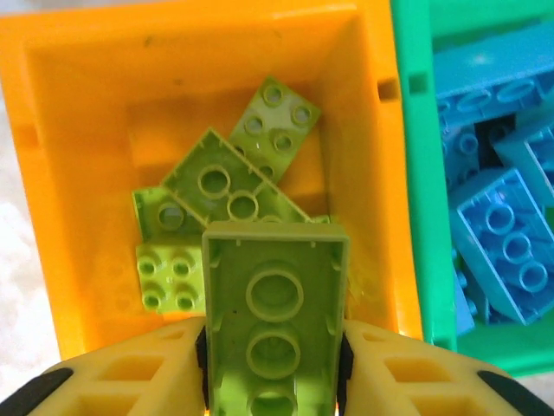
Query: How far do you reckon the light green brick at pixel column 274, row 286 is from the orange bin at pixel column 69, row 130 in centimeters? Round it. Just the number.
Result: 9
Query: Taking depth into account, what's the distance between the spot at column 381, row 368 and the spot at column 108, row 55 in centimeters? Round it. Just the number.
Result: 12
Query: Quick one: depth of the light green brick at pixel column 274, row 286 in centimeters? Round it. Just the number.
Result: 8
Query: What's the camera's distance to the orange bin at pixel column 69, row 130 in centimeters? Round it. Just the number.
Result: 11
Query: By how much does the camera's distance to the spot at column 486, row 157 exceed its distance to the spot at column 38, row 107 in centimeters? Round it. Just the number.
Result: 7
Query: Nearer to camera: the spot at column 83, row 292, or the spot at column 381, row 368?
Result: spot at column 381, row 368
